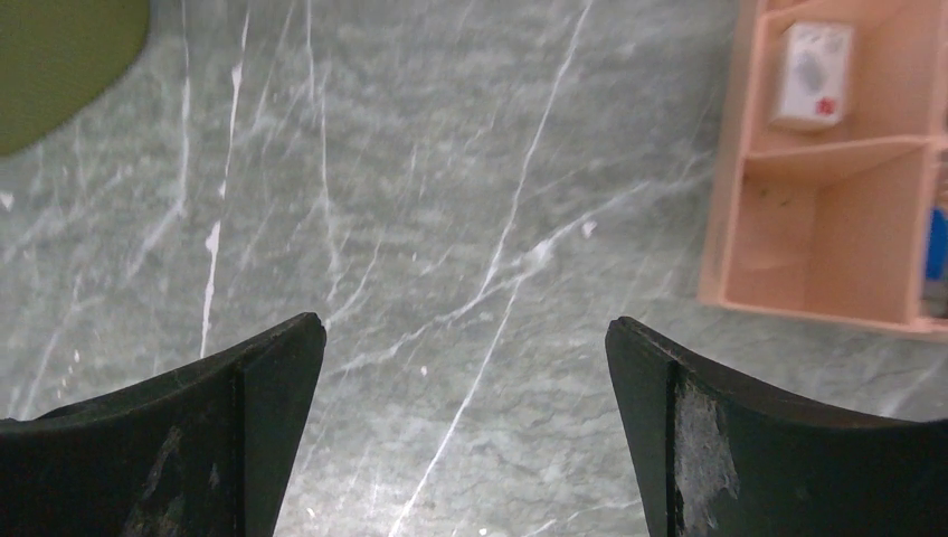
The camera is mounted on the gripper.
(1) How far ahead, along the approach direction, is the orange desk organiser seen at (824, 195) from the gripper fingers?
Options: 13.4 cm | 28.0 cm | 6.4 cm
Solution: 13.4 cm
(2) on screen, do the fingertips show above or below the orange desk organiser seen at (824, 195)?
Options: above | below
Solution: below
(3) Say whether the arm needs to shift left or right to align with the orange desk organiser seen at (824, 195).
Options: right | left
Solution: right
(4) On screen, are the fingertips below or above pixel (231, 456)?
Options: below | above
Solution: above
